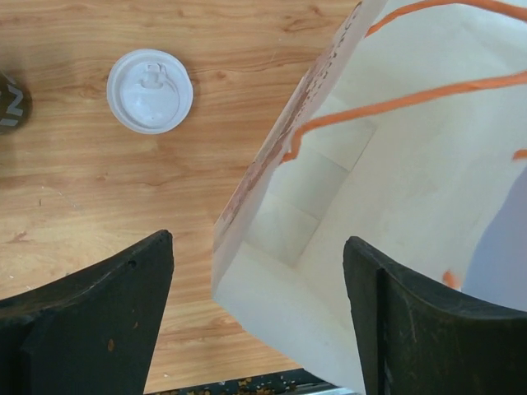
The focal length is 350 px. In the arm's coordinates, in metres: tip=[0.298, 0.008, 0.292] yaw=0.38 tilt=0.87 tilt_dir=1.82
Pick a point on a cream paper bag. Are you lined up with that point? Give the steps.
Cream paper bag: at (329, 201)
Going straight down, the gripper lands at: (235, 205)
Gap right in the picture ≈ 0.117 m
Gap up in the picture ≈ 0.004 m
Picture right, in the arm's axes = (cos(yaw), sin(yaw)) = (cos(0.38), sin(0.38)) = (0.929, 0.371)
Picture up, in the arm's axes = (-sin(yaw), cos(yaw)) = (-0.371, 0.929)
Move = gap right · picture right + gap up · picture up = 0.117 · (0.929, 0.371) + 0.004 · (-0.371, 0.929) = (0.107, 0.047) m
New position = tip + move = (0.298, 0.008) + (0.107, 0.047) = (0.405, 0.055) m
Length of the move = √(0.107² + 0.047²) = 0.117 m
Lined up (within 0.02 m)? 0.117 ≥ 0.02, so no
